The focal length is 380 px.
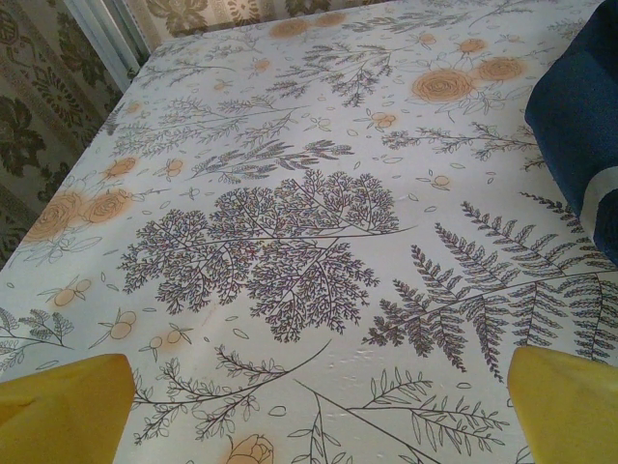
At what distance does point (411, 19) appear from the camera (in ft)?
1.078

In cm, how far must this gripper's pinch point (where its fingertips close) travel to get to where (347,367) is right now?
6.3

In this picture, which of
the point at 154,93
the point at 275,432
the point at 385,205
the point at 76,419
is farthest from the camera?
the point at 154,93

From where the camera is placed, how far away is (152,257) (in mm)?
211

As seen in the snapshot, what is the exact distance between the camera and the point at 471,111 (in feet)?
0.774

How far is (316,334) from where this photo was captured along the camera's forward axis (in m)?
0.164

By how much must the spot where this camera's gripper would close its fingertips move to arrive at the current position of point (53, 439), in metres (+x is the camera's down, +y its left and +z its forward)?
(0.004, 0.049, -0.025)

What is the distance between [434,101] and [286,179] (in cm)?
11.3

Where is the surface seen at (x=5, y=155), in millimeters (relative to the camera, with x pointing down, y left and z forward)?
(-64, 253, 307)

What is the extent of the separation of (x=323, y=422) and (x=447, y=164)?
14.9 cm

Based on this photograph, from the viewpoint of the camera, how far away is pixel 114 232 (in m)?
0.230

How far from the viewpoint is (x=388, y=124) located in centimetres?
24.4

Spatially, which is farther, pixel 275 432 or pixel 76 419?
pixel 275 432

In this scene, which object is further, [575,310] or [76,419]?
[575,310]

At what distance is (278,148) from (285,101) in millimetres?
56

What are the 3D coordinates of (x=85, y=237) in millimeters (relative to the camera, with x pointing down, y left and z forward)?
(3, 141, 232)

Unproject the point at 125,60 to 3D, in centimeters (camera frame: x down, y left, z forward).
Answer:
(-19.5, 21.2, 42.3)

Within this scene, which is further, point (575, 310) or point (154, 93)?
point (154, 93)

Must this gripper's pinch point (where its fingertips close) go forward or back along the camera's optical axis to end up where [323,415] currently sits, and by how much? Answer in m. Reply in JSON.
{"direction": "forward", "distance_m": 0.049}

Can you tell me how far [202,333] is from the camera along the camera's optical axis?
175 mm

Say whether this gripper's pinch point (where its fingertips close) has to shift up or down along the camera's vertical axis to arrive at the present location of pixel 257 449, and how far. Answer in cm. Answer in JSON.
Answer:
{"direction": "down", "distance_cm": 4.7}

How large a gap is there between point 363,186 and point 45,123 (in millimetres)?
314

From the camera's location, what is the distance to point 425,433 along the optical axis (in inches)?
5.23

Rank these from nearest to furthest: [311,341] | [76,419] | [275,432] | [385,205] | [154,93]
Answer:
[76,419] → [275,432] → [311,341] → [385,205] → [154,93]

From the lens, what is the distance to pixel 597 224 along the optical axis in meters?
0.129

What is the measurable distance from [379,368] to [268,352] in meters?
0.048

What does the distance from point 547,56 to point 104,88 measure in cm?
42.8
